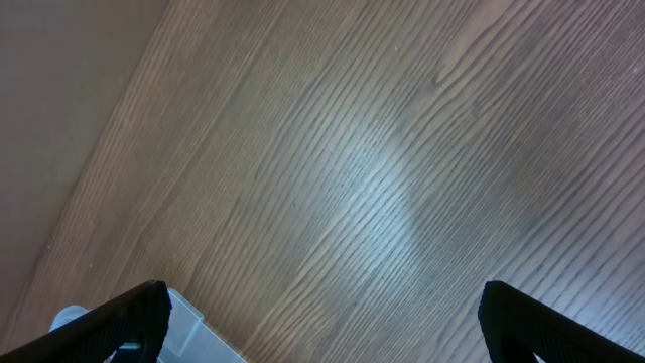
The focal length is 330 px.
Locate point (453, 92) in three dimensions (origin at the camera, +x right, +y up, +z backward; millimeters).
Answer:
(139, 92, -340)

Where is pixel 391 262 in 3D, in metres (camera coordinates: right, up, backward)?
(0.079, -0.091, -0.361)

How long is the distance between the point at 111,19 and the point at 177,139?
0.17 meters

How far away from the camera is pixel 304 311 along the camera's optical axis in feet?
1.29

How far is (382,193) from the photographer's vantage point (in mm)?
364

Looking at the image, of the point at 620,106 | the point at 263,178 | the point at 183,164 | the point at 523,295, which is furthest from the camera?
the point at 183,164

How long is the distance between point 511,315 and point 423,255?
28.5 cm

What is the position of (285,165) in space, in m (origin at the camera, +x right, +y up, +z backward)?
(-0.041, 0.018, -0.401)

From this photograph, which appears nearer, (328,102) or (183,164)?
(328,102)

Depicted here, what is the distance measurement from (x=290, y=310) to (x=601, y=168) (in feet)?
1.17

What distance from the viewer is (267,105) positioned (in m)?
0.41

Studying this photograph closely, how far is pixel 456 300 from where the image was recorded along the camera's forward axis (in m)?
0.34

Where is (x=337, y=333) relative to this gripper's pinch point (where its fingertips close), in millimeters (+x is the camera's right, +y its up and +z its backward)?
(21, -144, -286)

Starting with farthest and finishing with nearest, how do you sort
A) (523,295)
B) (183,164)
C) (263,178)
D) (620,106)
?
1. (183,164)
2. (263,178)
3. (620,106)
4. (523,295)

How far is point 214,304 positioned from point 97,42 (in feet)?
1.24

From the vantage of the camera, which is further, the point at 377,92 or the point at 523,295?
the point at 377,92

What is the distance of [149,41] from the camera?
0.47 metres

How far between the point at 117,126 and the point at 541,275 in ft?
1.89

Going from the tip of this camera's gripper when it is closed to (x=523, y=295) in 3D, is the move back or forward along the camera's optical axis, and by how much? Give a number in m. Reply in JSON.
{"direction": "back", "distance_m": 0.017}

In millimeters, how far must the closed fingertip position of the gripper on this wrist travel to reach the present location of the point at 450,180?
284

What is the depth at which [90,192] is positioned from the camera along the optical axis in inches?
20.02

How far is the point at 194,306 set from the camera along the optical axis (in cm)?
44.6

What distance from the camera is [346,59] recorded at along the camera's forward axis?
0.38m

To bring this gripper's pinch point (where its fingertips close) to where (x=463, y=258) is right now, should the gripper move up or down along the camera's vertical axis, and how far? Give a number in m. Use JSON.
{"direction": "down", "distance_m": 0.046}

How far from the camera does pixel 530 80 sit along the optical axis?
0.32m

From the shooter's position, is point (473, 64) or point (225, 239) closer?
point (473, 64)

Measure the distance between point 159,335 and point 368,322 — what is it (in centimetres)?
31.7
